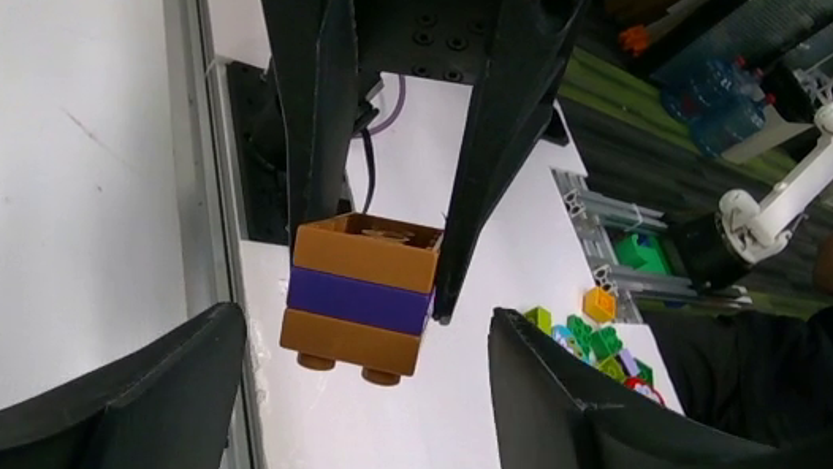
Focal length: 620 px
Please say distance from gripper finger tip until the purple brick at 325,293. Reply in plain English. Answer: About 0.012 m.
